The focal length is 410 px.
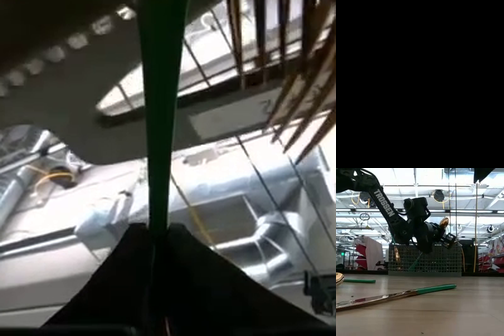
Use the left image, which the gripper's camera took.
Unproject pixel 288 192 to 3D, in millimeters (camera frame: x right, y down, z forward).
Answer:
(705, 151, 2531)

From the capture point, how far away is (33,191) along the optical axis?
435.4 centimetres

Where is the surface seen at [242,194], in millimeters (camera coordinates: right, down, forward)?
(463, 171, 2693)

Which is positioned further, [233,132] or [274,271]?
[274,271]

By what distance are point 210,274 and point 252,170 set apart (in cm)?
280.2

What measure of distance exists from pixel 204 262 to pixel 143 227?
0.026 meters

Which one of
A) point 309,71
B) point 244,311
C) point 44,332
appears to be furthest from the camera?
point 309,71

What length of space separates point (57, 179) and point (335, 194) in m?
2.773

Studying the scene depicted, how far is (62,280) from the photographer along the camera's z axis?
10.659ft

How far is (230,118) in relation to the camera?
0.147 metres

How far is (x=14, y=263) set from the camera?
3.646 m

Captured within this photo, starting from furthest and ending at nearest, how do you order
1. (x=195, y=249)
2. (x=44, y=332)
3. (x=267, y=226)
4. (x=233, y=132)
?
1. (x=267, y=226)
2. (x=233, y=132)
3. (x=195, y=249)
4. (x=44, y=332)

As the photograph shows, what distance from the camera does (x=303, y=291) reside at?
2232 mm

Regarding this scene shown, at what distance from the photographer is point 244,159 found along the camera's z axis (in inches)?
116.55

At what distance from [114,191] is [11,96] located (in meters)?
3.368

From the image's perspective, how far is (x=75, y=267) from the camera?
3293mm

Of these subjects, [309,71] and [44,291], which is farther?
[44,291]

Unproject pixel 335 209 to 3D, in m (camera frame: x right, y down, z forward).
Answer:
(0.998, 0.253, 2.607)

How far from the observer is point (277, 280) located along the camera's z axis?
2359mm

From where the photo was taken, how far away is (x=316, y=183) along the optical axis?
8.417ft

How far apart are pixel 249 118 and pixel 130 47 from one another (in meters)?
0.048

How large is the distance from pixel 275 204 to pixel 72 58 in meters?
2.505

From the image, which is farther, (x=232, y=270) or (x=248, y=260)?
(x=248, y=260)
